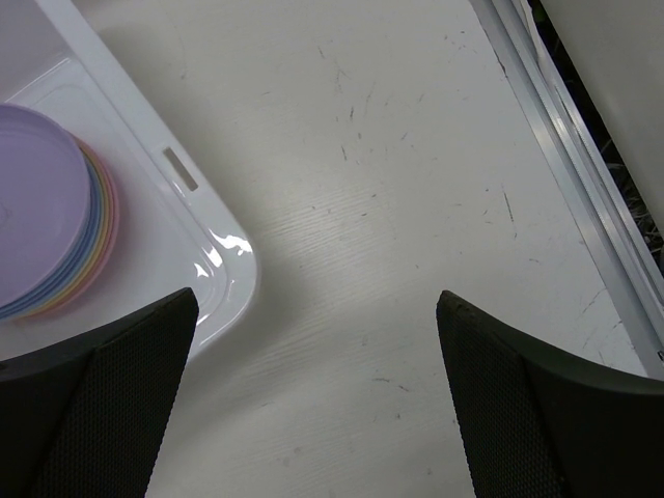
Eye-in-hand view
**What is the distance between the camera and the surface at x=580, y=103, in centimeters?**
43.1 cm

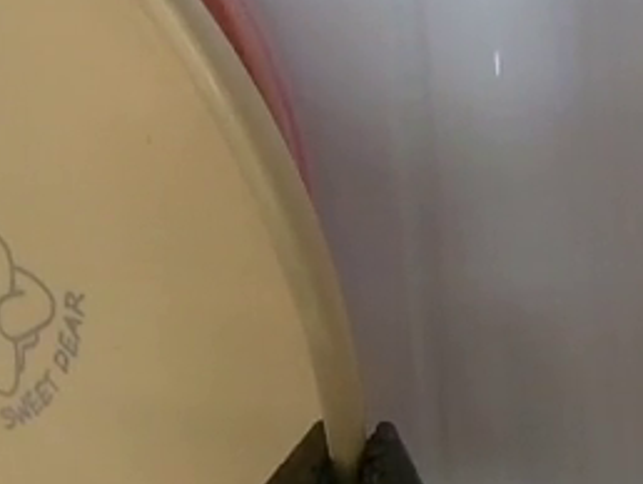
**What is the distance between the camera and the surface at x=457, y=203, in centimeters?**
21.5 cm

